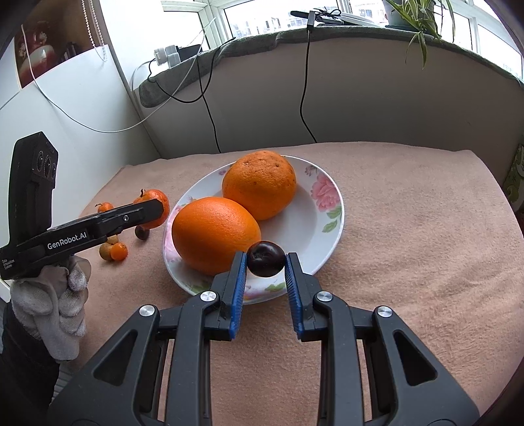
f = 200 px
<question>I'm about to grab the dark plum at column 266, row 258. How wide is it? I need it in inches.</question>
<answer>0.9</answer>
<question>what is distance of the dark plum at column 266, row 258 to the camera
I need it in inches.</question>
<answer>4.4</answer>
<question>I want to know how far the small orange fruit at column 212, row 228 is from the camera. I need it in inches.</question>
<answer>5.4</answer>
